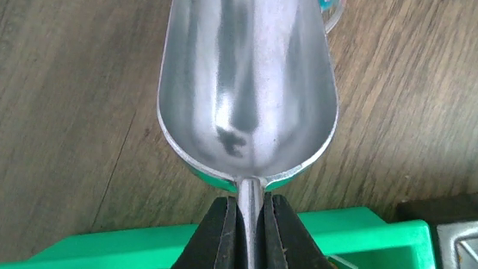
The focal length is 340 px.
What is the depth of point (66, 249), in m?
0.211
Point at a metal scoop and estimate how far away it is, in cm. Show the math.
Position in the image: (248, 94)
Edges: (162, 129), (334, 129)
Apparent size = 334 - 162 = 172 px
Actual size ≈ 5.2 cm
Distance = focal length × actual size / apparent size = 340 × 5.2 / 172 = 10.3 cm
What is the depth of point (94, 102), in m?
0.261
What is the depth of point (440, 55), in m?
0.248
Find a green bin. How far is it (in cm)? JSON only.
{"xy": [392, 253], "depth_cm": 19.2}
